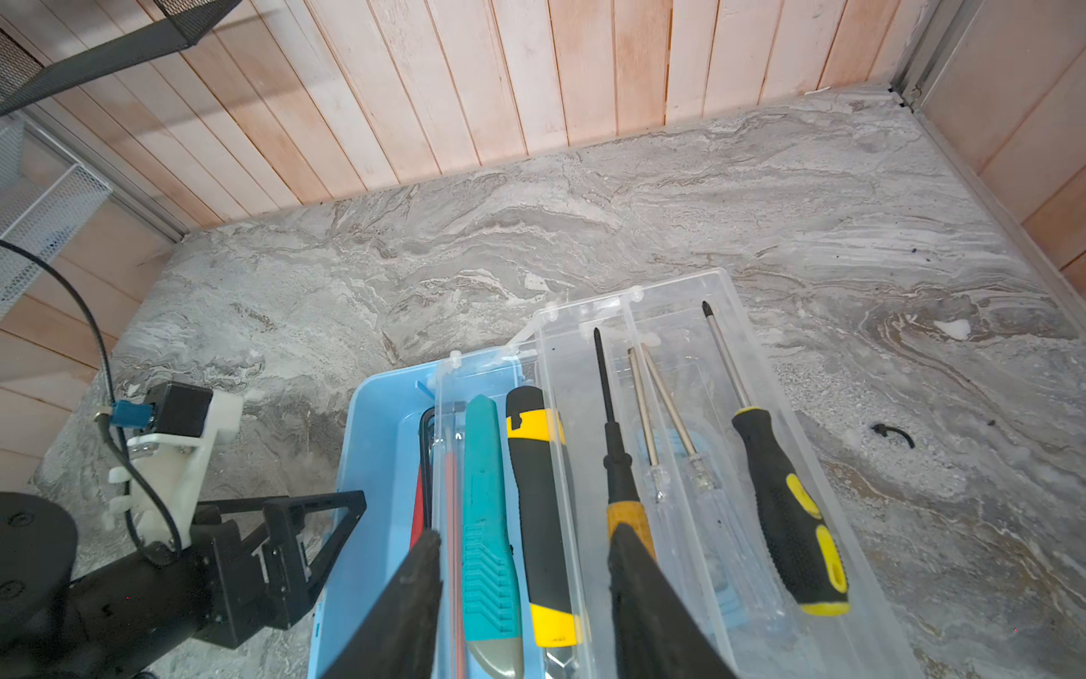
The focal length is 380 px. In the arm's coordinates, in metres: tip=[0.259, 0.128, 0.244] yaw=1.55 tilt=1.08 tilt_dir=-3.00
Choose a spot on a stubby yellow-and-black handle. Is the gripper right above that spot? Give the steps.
Stubby yellow-and-black handle: pixel (533, 422)
Where the gripper would land: (584, 575)
Error right in the image ~ -0.027 m
Error up in the image ~ 0.083 m
Image right, in the arm's axes = (cos(yaw), sin(yaw)) = (cos(1.55), sin(1.55)) = (0.021, 1.000)
Image up, in the arm's axes = (-sin(yaw), cos(yaw)) = (-1.000, 0.021)
Move = error right * image right + error up * image up = -0.027 * (0.021, 1.000) + 0.083 * (-1.000, 0.021) = (-0.084, -0.025) m
Goal = tip + move = (0.259, 0.128) + (-0.084, -0.025) = (0.175, 0.103) m
Distance to move = sqrt((-0.084)**2 + (-0.025)**2) = 0.088 m
Lined up (within 0.02 m)? 0.088 >= 0.02, so no
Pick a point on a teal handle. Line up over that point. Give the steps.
Teal handle: pixel (492, 592)
Where the gripper would land: (584, 575)
Error right in the image ~ -0.055 m
Error up in the image ~ -0.007 m
Image right, in the arm's axes = (cos(yaw), sin(yaw)) = (cos(1.55), sin(1.55)) = (0.021, 1.000)
Image up, in the arm's axes = (-sin(yaw), cos(yaw)) = (-1.000, 0.021)
Move = error right * image right + error up * image up = -0.055 * (0.021, 1.000) + (-0.007) * (-1.000, 0.021) = (0.006, -0.055) m
Goal = tip + move = (0.259, 0.128) + (0.006, -0.055) = (0.265, 0.073) m
Distance to move = sqrt(0.006**2 + (-0.055)**2) = 0.055 m
Lined up already (within 0.02 m)? 0.055 >= 0.02, so no
